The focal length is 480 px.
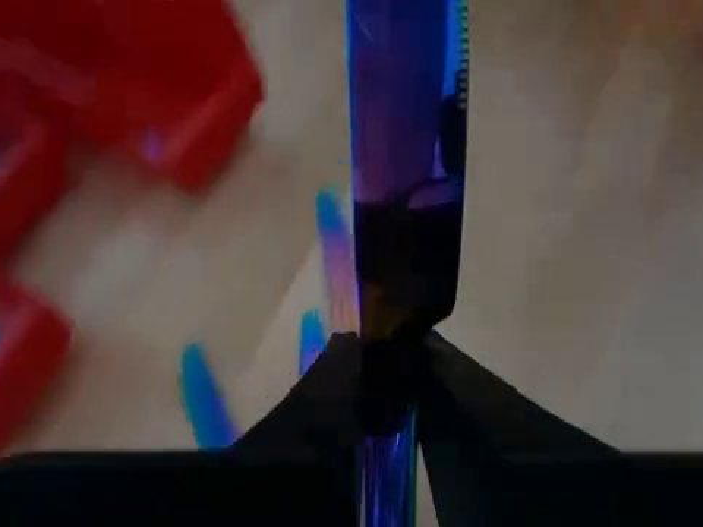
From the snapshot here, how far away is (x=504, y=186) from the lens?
31.6 centimetres

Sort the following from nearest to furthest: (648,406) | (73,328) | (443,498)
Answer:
(443,498) < (648,406) < (73,328)

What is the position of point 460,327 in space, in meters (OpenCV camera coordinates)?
(0.063, 0.037, 0.274)

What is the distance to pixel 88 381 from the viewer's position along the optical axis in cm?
27.8

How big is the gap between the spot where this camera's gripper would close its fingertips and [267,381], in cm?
17.5

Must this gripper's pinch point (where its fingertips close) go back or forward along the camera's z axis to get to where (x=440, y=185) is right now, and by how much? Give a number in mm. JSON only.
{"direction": "back", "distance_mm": 37}

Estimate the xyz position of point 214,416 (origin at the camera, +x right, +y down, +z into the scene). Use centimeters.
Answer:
(-7.7, 8.5, 26.2)

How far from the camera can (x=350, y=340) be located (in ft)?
0.33

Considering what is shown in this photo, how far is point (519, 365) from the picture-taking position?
261 millimetres

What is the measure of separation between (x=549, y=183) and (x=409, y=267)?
27.2cm

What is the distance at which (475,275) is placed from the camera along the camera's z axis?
288 mm

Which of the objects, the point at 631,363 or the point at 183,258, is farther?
the point at 183,258

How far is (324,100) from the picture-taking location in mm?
368

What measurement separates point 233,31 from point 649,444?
33.0 centimetres

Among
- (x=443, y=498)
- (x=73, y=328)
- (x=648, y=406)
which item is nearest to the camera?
(x=443, y=498)

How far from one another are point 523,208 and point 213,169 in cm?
20.5

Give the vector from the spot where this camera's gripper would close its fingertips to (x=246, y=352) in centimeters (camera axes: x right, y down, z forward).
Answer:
(-7.0, 3.2, 16.9)

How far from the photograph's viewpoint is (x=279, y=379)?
269 millimetres

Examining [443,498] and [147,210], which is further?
[147,210]

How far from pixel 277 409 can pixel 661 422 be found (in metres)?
0.25

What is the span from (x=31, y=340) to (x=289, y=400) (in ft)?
0.79

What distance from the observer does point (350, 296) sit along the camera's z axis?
0.29 metres

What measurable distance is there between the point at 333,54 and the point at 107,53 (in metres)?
0.18

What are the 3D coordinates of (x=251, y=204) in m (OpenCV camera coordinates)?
(-0.070, -0.041, 0.328)

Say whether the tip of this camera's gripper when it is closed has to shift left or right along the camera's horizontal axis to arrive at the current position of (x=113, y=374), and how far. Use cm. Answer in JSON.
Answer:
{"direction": "left", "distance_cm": 15.1}

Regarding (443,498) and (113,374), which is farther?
(113,374)

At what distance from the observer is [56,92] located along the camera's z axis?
0.27 m
